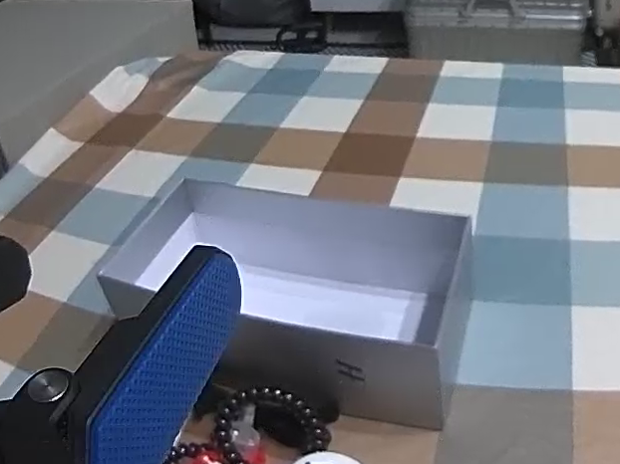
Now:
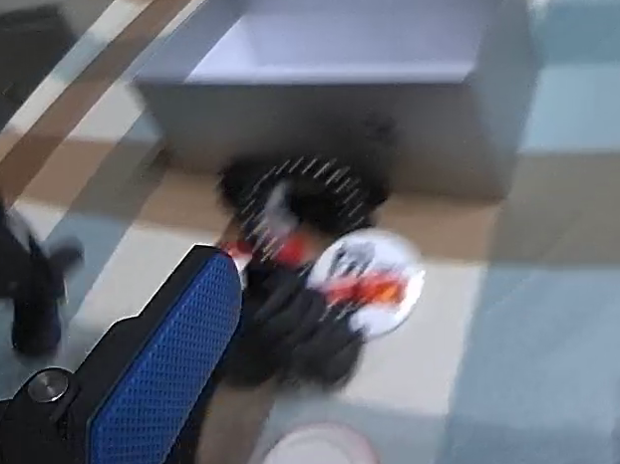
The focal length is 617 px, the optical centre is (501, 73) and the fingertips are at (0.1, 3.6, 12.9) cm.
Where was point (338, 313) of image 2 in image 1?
out of view
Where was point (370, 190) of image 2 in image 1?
[324, 412]
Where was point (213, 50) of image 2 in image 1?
[168, 244]
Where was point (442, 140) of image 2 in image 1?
[404, 387]
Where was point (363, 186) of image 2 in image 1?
[320, 412]
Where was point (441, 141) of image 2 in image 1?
[403, 387]
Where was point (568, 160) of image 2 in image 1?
[498, 395]
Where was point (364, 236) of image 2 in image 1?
[326, 455]
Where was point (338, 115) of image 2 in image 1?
[307, 349]
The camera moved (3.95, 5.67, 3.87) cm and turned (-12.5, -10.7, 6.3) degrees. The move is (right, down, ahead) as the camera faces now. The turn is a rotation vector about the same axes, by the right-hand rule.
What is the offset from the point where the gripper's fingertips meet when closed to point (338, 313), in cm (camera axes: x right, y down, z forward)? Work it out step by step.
Match in image 1: out of view, so can't triangulate
Depth by eye ≈ 18.4 cm
Right of the camera ≈ -5.3 cm
Down from the camera ≈ 7.8 cm
Offset = (right, down, depth) − fingertips = (-5.3, 7.8, 18.4) − (0.1, 3.6, 12.9) = (-5.4, 4.2, 5.5) cm
Between the fingers? no
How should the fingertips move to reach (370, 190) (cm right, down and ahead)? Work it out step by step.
Match in image 1: (324, 412)
Lens distortion: too large to triangulate
Depth by eye ≈ 25.8 cm
Right of the camera ≈ -5.6 cm
Down from the camera ≈ 5.0 cm
Offset = (right, down, depth) − fingertips = (-5.6, 5.0, 25.8) − (0.1, 3.6, 12.9) = (-5.7, 1.4, 12.9) cm
Between the fingers? no
